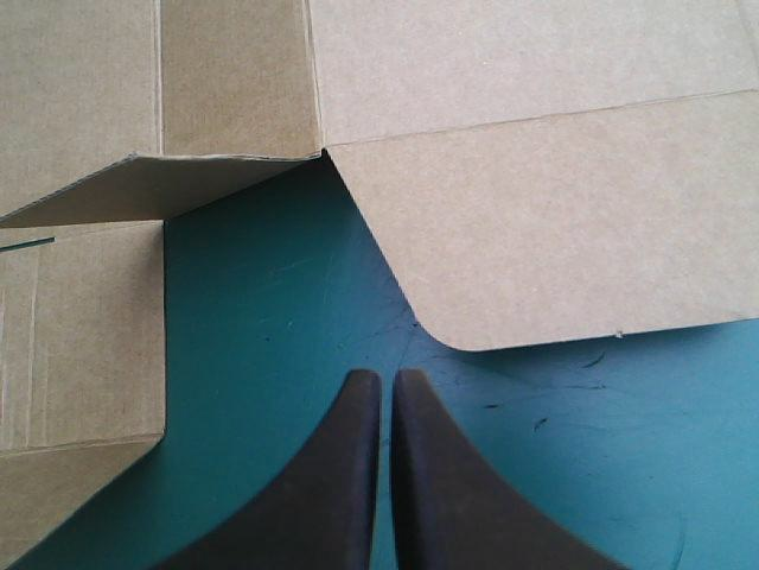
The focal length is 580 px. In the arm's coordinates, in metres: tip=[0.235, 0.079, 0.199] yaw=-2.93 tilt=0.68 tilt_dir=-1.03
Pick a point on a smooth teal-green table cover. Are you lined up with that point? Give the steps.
Smooth teal-green table cover: pixel (629, 434)
Where the gripper would land, going straight down: (455, 417)
Offset right in the picture ≈ 0.063 m
Offset up in the picture ≈ -0.004 m
Picture right, in the arm's axes = (cos(yaw), sin(yaw)) = (cos(-2.93), sin(-2.93)) = (-0.978, -0.210)
Picture up, in the arm's axes = (-sin(yaw), cos(yaw)) = (0.210, -0.978)
Move = offset right · picture right + offset up · picture up = 0.063 · (-0.978, -0.210) + (-0.004) · (0.210, -0.978) = (-0.062, -0.009) m
Goal = tip + move = (0.235, 0.079) + (-0.062, -0.009) = (0.173, 0.070) m
Length of the move = √((-0.062)² + (-0.009)²) = 0.063 m
Lined up (within 0.02 m)? 0.063 ≥ 0.02, so no
